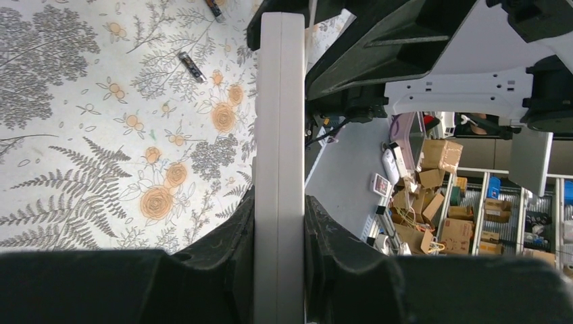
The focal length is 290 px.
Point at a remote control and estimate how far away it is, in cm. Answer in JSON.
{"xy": [278, 115], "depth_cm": 11.7}
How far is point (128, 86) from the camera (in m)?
0.308
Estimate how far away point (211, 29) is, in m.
0.385
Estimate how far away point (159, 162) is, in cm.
34.3
